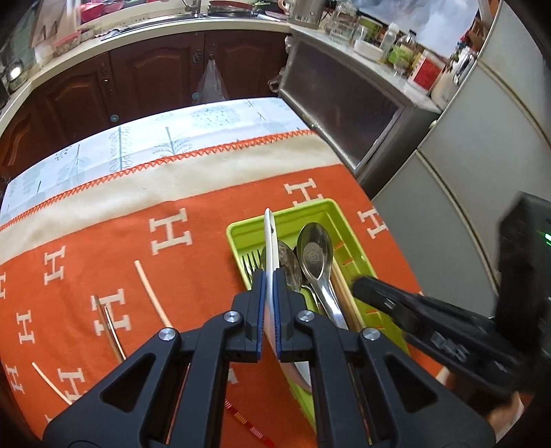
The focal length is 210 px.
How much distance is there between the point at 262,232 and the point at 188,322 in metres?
0.114

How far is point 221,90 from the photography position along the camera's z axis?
764 millimetres

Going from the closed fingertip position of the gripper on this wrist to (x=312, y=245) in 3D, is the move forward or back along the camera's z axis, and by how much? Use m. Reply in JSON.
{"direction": "forward", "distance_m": 0.082}

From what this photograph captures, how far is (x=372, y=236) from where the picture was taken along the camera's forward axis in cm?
26.5

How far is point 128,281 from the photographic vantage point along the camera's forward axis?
0.176m

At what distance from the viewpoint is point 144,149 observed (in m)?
0.270

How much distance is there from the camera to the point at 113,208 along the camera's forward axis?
20.9 cm

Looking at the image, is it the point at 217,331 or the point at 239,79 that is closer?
the point at 217,331

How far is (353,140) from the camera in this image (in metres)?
0.636

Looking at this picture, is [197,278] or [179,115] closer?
[197,278]

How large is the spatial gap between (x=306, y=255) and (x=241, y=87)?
890mm

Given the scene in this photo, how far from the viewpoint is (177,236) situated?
0.698 feet

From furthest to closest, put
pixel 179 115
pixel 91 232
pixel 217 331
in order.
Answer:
1. pixel 179 115
2. pixel 91 232
3. pixel 217 331

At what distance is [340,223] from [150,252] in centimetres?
20.4

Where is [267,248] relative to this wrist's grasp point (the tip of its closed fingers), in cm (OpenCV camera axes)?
(-0.1, -1.5, 0.2)

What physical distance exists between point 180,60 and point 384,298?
899 mm

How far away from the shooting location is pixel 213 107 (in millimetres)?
351

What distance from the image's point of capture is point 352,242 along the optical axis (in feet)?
0.666

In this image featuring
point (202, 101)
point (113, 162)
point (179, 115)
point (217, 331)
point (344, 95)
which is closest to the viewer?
point (217, 331)

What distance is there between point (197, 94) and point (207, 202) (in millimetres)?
741

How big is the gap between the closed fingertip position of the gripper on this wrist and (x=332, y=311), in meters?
0.097

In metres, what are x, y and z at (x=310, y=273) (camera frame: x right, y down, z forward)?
(0.040, 0.056, 0.204)

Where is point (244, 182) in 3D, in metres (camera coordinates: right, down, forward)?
(-0.033, -0.043, 0.265)

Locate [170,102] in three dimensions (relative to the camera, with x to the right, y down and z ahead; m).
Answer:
(-0.413, -0.472, 0.720)

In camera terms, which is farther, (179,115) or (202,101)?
(202,101)

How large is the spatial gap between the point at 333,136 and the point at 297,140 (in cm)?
45.3

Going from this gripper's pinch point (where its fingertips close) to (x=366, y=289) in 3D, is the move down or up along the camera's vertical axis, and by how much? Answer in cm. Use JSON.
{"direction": "down", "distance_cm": 2.0}
